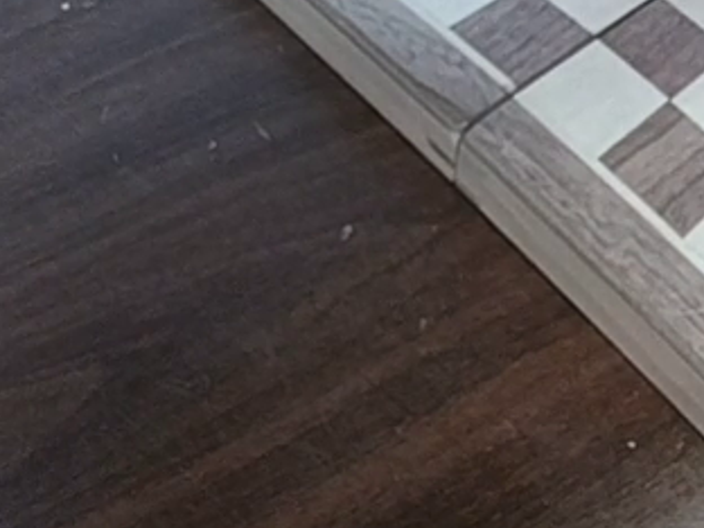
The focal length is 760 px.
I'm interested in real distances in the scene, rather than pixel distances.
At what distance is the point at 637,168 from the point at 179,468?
13.6 cm

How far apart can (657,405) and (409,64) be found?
0.11 meters

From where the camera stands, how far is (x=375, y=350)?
19.0 centimetres

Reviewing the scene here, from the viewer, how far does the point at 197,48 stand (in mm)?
238

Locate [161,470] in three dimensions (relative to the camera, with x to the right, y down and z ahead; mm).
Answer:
(-48, 51, 180)

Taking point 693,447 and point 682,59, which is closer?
point 693,447

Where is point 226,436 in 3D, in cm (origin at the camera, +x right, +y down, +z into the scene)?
(-3.1, 4.2, 18.3)

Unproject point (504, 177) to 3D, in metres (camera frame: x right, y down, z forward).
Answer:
(0.037, -0.021, 0.182)

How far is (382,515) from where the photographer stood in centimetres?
17.2

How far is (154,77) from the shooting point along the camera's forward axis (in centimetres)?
23.4

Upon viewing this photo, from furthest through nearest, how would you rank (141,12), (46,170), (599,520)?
(141,12)
(46,170)
(599,520)

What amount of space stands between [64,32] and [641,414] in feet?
0.72

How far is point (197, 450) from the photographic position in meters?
0.18

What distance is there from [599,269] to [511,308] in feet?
0.10

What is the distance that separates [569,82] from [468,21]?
3.4 centimetres

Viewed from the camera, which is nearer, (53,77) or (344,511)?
(344,511)

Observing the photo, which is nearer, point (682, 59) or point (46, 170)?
point (682, 59)

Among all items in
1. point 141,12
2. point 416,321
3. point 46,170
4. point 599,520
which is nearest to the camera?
point 599,520

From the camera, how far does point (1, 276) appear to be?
0.21m

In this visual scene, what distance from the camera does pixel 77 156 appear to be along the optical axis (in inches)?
8.76

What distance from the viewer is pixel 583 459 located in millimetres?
174

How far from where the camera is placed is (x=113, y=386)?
19.0 cm

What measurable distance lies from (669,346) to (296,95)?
0.428 feet
